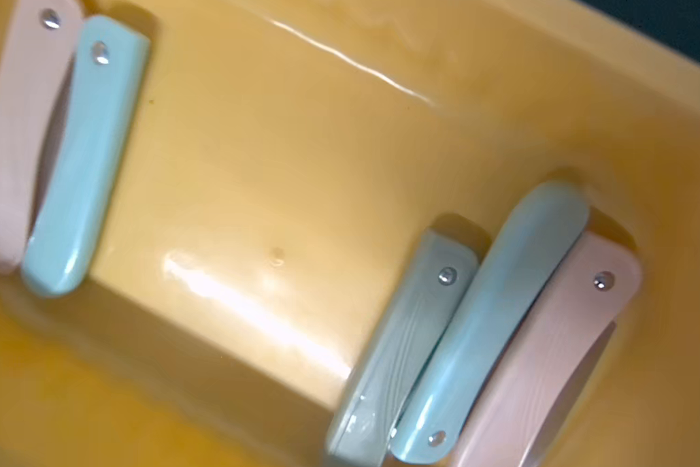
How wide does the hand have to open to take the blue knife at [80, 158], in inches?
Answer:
0.9
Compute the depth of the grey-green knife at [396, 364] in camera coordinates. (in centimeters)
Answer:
15.9
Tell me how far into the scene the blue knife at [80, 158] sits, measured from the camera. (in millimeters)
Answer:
159
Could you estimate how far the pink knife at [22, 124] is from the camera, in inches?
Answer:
6.2
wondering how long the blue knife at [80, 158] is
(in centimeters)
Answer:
9.4
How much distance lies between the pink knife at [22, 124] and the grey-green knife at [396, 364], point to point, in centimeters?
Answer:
15.1
